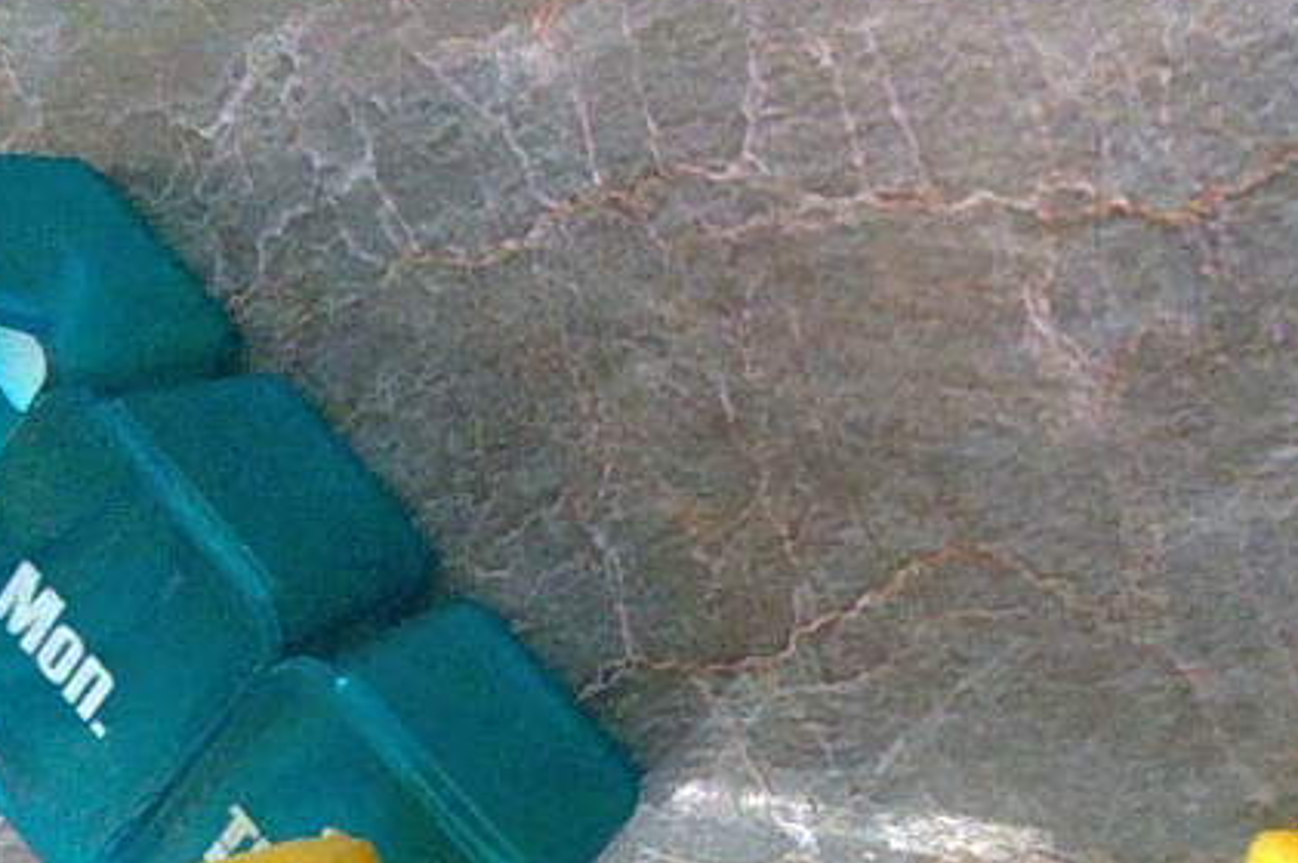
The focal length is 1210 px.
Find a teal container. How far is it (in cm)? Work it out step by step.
Position in the image: (161, 540)
Opposite edges: (10, 442), (233, 701)
Span in the image = sqrt((233 - 10)**2 + (701 - 442)**2) = 342 px
Real span ~ 2.8 cm
Depth = focal length * real span / span in the image = 1210 * 2.8 / 342 = 9.9 cm
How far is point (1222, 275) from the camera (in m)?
0.086
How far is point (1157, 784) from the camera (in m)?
0.095
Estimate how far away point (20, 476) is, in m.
0.097
